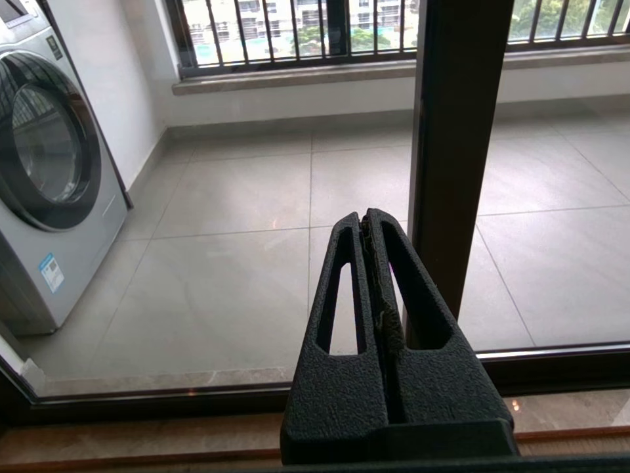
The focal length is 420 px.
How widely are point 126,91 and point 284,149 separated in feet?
2.227

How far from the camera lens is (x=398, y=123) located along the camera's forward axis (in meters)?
2.012

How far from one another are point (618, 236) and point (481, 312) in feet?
1.952

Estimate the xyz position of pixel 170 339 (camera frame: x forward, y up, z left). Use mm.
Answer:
(1192, -291, 407)

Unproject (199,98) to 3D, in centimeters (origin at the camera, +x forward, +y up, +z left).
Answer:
(197.0, 64.3, 53.9)

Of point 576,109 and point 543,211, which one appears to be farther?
point 576,109

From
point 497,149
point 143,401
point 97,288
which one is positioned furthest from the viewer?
point 497,149

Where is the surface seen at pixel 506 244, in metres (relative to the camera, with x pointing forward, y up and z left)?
(1.356, -0.025, -0.628)

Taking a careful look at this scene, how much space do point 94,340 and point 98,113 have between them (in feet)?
2.556

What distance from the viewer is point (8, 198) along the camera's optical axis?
3.319 feet

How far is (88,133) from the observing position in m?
1.342

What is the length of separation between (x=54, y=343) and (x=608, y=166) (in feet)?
6.694

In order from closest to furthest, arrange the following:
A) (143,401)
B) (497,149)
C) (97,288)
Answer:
(143,401) < (97,288) < (497,149)

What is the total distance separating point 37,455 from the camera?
3.100ft

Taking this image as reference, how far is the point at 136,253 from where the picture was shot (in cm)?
147.0

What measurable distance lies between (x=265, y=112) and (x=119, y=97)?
643 mm

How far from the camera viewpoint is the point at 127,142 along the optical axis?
65.93 inches

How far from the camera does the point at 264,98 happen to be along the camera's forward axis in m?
1.972

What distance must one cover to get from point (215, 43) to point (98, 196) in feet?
3.372

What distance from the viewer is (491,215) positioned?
58.14 inches

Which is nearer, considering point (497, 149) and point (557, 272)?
point (557, 272)

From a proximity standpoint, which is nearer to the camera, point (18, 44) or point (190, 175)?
point (18, 44)

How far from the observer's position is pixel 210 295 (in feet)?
4.274
